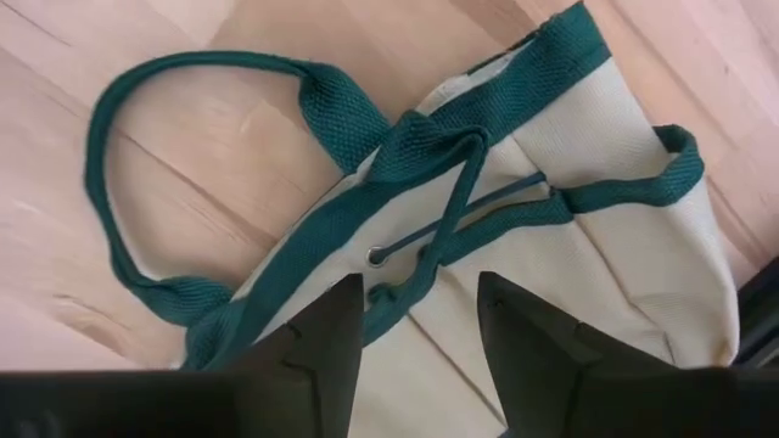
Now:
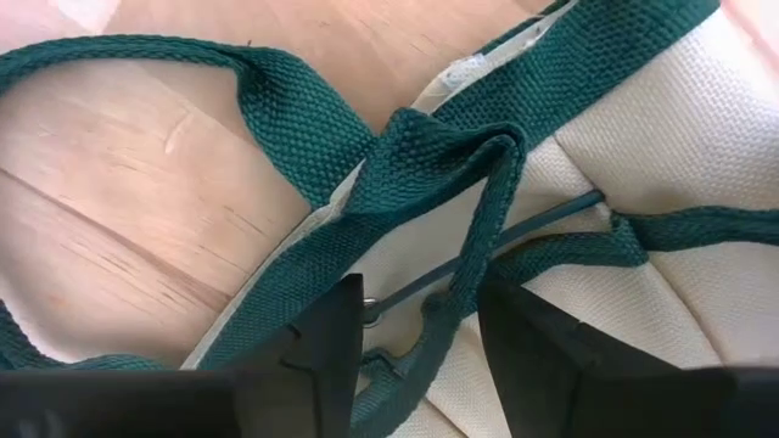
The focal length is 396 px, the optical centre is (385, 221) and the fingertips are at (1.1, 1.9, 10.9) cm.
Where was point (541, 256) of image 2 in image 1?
[502, 220]
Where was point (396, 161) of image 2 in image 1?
[403, 146]
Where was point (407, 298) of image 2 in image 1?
[406, 246]
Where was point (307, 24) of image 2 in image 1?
[347, 45]
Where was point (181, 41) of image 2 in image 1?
[264, 56]
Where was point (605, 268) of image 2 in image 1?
[545, 227]
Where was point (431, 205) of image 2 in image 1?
[426, 178]
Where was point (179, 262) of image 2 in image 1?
[241, 210]
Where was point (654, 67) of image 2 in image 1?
[573, 91]
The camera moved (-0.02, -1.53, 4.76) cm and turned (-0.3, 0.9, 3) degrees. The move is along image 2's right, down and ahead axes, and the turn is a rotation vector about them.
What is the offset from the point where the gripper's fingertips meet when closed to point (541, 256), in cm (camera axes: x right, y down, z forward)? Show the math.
Same point in image 1: (502, 220)
Lens distortion: small
Without the rotation = (502, 220) rotated by (0.3, -0.9, -3) degrees = (495, 212)
Parallax in x = 495 − 541 = -46 px
Pixels from centre = 495 − 385 = 110 px
Depth = (focal length × move right − pixels from centre × move ahead) ÷ parallax = (396 × (-0.02) − 110 × 4.76) ÷ (-46) = (-7.92 − 523.6) ÷ (-46) = -531.52 ÷ (-46) = 11.6 cm
Right of the camera = (x − centre x) × depth ÷ focal length = (541 − 385) × 11.6 ÷ 396 = 4.6 cm
Down from the camera = (y − centre y) × depth ÷ focal length = (256 − 221) × 11.6 ÷ 396 = 1.0 cm
From the fingertips = (right, down, depth) − fingertips = (4.6, 1.0, 11.6) − (1.1, 1.9, 10.9) = (3.5, -0.9, 0.7) cm
Between the fingers? maybe
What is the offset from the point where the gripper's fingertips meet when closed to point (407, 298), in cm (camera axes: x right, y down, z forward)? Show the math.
Same point in image 1: (406, 246)
Lens distortion: small
Without the rotation = (406, 246) rotated by (0.3, -0.9, -3) degrees = (401, 243)
Parallax in y = 243 − 298 = -55 px
Pixels from centre = 243 − 221 = 22 px
Depth = (focal length × move down − pixels from centre × move ahead) ÷ parallax = (396 × (-1.53) − 22 × 4.76) ÷ (-55) = (-605.88 − 104.72) ÷ (-55) = -710.6 ÷ (-55) = 12.9 cm
Right of the camera = (x − centre x) × depth ÷ focal length = (407 − 385) × 12.9 ÷ 396 = 0.7 cm
Down from the camera = (y − centre y) × depth ÷ focal length = (298 − 221) × 12.9 ÷ 396 = 2.5 cm
From the fingertips = (right, down, depth) − fingertips = (0.7, 2.5, 12.9) − (1.1, 1.9, 10.9) = (-0.4, 0.6, 2.0) cm
Between the fingers? no
